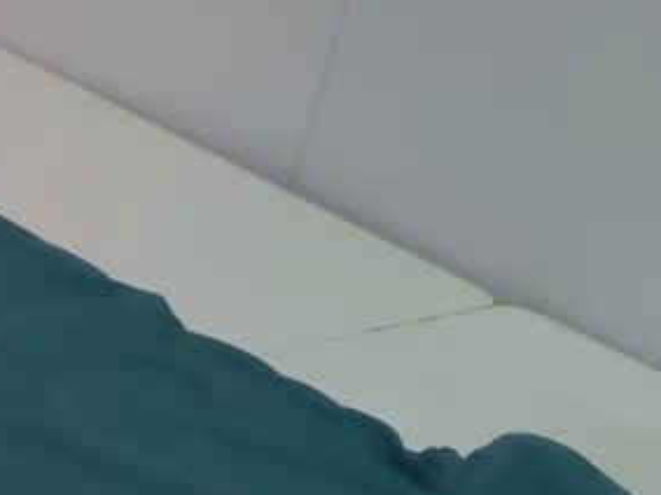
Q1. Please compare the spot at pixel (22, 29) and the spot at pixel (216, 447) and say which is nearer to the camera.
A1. the spot at pixel (216, 447)

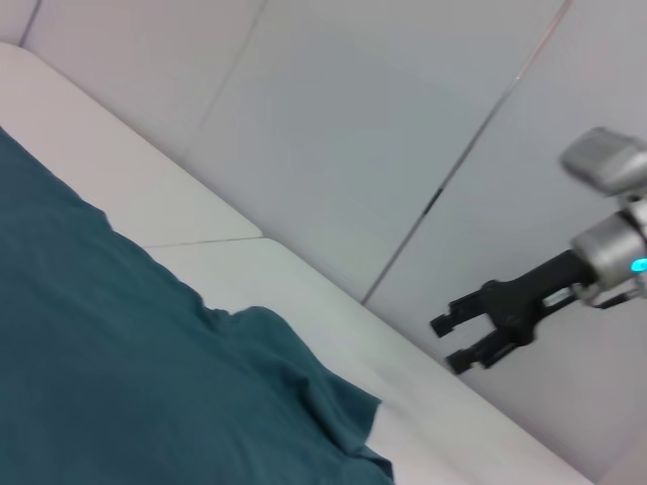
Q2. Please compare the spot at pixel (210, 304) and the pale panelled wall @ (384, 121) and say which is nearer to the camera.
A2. the spot at pixel (210, 304)

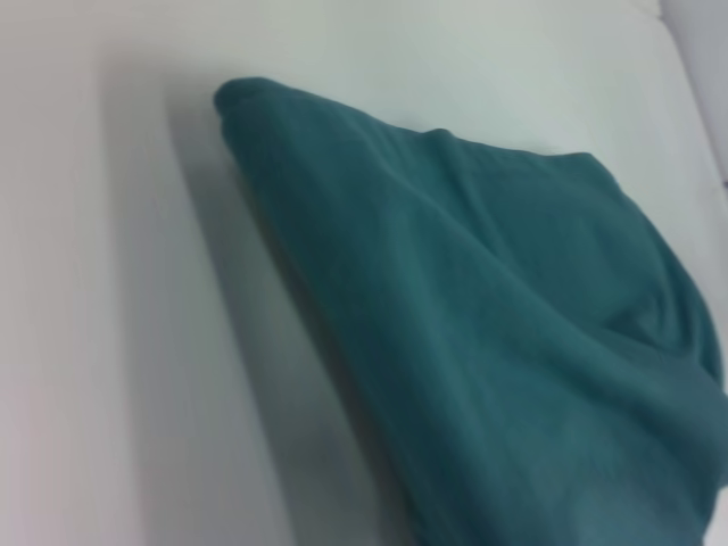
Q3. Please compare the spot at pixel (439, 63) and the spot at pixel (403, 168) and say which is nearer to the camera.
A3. the spot at pixel (403, 168)

